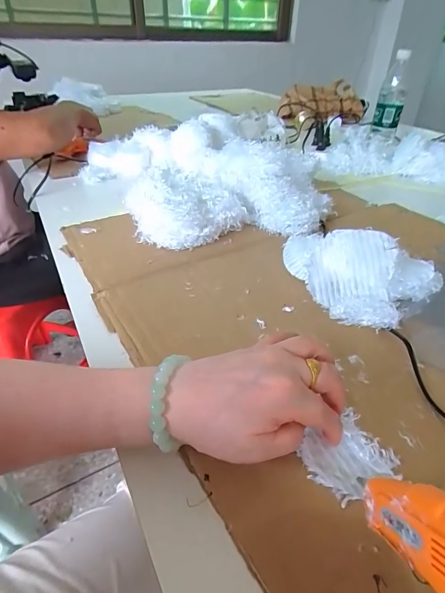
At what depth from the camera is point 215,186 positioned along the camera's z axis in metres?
0.56

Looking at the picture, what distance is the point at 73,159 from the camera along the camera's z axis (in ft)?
2.63

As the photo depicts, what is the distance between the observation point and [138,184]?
0.54 metres

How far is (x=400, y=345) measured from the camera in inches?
13.63

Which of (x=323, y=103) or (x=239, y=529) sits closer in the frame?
(x=239, y=529)

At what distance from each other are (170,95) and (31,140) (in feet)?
4.38

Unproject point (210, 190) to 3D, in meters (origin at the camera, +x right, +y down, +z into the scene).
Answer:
(-0.019, -0.162, 0.541)

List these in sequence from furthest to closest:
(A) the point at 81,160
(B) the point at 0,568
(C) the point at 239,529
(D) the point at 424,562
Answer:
(A) the point at 81,160
(B) the point at 0,568
(C) the point at 239,529
(D) the point at 424,562

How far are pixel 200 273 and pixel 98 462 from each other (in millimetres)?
870

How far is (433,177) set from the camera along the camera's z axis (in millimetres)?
775

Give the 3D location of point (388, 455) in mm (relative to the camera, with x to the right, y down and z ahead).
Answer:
(120, 115, 254)

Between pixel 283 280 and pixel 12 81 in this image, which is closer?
pixel 283 280

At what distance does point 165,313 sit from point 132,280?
0.07 metres

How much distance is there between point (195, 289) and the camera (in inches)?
16.60

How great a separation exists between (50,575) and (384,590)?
0.33 meters

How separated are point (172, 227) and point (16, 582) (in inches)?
16.83

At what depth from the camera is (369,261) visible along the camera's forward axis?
1.291 feet

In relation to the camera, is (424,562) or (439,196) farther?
(439,196)

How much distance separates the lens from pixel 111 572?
1.193 ft

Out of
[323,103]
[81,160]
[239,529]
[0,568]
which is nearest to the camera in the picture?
[239,529]

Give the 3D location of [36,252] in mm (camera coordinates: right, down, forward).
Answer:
(-477, -112, 904)

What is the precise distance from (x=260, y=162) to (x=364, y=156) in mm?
356

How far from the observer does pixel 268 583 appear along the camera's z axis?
200mm
